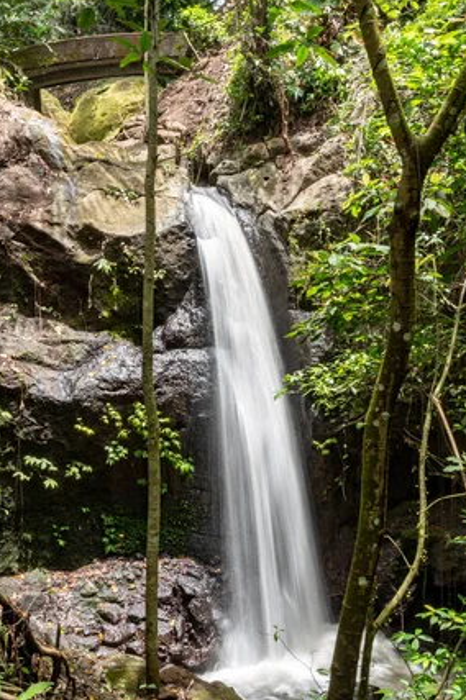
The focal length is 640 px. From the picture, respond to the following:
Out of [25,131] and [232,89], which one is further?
[232,89]

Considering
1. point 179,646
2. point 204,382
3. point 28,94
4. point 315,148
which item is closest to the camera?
point 179,646

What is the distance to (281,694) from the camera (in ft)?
19.7

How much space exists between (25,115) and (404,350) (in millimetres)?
8607

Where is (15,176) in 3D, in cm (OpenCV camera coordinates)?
(-274, -219, 837)

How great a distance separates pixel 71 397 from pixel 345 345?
10.7 ft

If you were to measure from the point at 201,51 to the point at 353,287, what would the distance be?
10.9 meters

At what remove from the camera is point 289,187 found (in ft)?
32.1

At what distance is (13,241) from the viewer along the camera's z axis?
7.94 m

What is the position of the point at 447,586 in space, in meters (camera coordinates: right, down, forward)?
(2.43, 2.68, 7.10)

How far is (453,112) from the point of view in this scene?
1.88 metres

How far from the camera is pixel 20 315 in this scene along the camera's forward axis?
7.85 meters

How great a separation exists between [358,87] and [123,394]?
5.13 m

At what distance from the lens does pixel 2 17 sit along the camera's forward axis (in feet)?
39.9

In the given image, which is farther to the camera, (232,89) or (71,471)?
(232,89)

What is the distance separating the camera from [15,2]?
12043 millimetres

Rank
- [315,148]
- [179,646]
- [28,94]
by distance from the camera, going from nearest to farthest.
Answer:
[179,646], [315,148], [28,94]

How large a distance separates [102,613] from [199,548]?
145 cm

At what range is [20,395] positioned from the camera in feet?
23.5

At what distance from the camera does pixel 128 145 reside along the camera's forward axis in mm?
12383

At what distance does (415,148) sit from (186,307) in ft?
21.7

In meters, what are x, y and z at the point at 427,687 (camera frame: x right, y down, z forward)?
(1.01, 1.75, 3.23)
